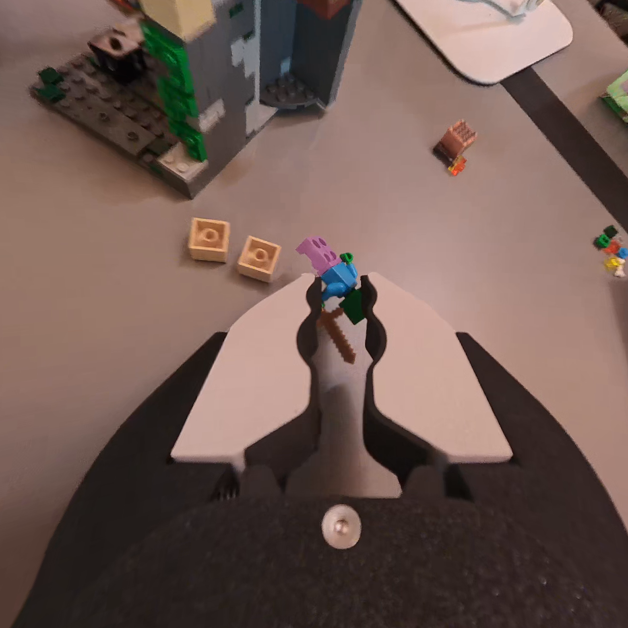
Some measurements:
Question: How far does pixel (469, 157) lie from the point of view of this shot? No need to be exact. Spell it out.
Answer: twenty-two centimetres

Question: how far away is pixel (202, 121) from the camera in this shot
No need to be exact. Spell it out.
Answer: fourteen centimetres

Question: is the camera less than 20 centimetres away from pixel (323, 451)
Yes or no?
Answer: yes

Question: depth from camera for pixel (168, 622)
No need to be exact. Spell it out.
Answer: four centimetres

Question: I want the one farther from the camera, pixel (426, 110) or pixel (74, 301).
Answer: pixel (426, 110)

